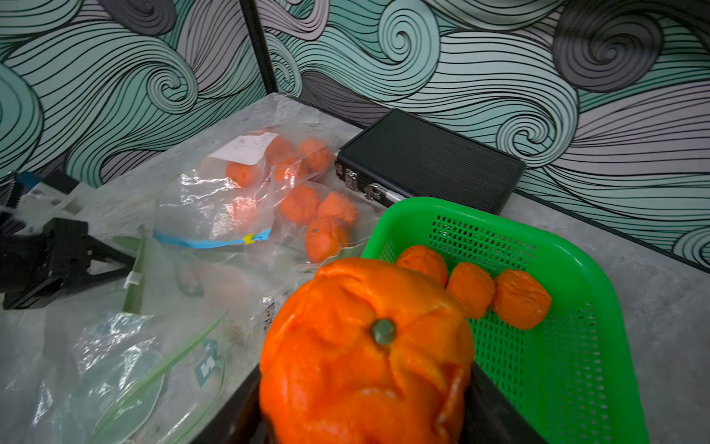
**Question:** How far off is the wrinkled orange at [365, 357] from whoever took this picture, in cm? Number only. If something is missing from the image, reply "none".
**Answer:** 6.5

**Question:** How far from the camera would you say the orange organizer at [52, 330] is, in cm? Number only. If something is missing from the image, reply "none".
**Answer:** none

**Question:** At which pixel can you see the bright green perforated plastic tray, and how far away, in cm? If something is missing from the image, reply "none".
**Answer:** [576, 346], 26.7 cm

